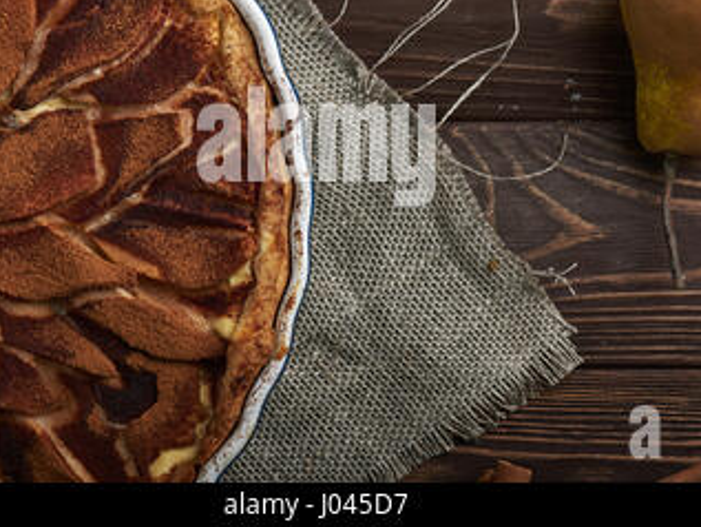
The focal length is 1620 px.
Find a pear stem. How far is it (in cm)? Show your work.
Location: (668, 220)
Endpoints: (666, 153), (679, 288)
Size in the image = sqrt((679 - 666)**2 + (288 - 153)**2) = 136 px
Real size ~ 4.7 cm
Depth = focal length * real size / size in the image = 1620 * 4.7 / 136 = 56.0 cm
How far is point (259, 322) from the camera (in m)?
0.495
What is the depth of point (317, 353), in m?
0.559
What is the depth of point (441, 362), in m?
0.561
